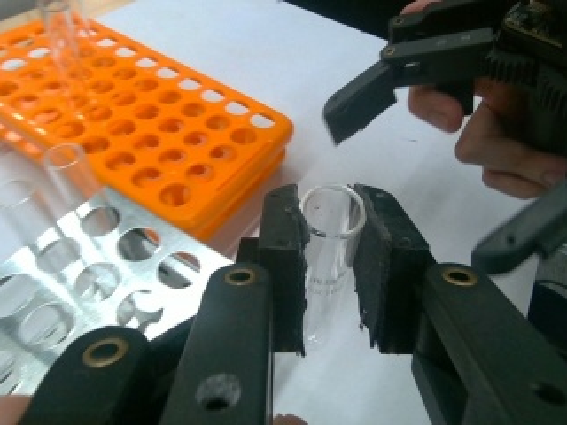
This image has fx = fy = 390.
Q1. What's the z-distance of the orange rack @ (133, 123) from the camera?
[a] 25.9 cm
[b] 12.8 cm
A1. [a] 25.9 cm

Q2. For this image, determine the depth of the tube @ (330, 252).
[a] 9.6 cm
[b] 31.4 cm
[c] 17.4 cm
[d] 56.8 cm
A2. [a] 9.6 cm

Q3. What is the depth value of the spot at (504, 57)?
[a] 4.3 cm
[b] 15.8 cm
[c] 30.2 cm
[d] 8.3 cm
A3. [b] 15.8 cm

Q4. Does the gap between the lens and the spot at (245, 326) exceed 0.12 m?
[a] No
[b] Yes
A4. [a] No

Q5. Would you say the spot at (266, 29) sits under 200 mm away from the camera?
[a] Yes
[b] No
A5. [b] No

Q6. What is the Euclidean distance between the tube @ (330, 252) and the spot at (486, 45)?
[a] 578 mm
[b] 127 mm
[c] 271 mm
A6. [b] 127 mm

